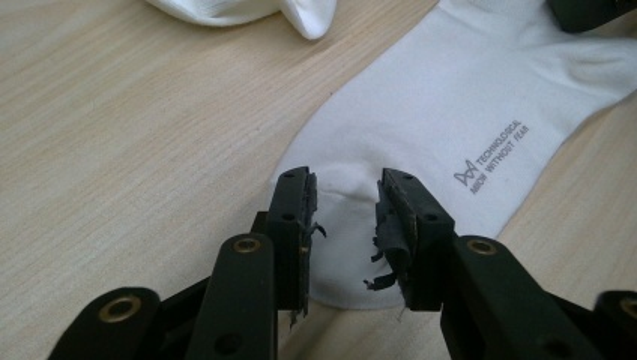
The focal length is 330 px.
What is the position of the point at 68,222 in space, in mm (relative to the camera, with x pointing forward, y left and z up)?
(106, 82, -14)

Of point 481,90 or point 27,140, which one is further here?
point 481,90

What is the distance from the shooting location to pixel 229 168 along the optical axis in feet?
0.388

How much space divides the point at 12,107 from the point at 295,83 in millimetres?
104

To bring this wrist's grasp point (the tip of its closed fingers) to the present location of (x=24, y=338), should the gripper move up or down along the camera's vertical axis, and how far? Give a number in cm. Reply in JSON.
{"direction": "down", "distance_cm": 3.8}

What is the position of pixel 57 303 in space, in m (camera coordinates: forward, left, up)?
(0.097, 0.078, -0.037)

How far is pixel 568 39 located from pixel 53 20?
0.232 m

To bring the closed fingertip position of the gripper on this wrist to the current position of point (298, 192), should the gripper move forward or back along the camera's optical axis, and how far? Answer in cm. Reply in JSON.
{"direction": "back", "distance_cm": 3.3}

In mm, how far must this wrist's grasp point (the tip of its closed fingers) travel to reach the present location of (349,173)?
10

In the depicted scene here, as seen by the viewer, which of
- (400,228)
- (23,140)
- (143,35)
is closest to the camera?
(400,228)

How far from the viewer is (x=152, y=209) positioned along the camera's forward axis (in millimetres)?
110

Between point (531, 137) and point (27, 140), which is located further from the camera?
point (531, 137)

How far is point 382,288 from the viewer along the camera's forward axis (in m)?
0.099

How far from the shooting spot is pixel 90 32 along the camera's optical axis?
0.440 feet

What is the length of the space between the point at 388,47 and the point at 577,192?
0.099 m

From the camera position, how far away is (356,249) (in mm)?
101

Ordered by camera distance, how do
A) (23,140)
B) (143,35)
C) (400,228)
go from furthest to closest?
1. (143,35)
2. (23,140)
3. (400,228)

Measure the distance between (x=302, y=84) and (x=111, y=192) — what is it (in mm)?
81

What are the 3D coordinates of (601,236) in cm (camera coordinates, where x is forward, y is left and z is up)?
(12.3, -10.8, -2.1)

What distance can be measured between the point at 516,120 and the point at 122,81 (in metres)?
0.163

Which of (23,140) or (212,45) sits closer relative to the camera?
(23,140)

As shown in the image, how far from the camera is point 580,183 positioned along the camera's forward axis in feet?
0.430

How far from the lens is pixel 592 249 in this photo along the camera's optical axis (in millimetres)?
121

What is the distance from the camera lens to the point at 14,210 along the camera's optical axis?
0.345ft

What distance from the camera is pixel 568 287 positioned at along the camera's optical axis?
114 millimetres

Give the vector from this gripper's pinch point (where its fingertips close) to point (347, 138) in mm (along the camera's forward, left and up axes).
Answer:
(3, -1, 22)
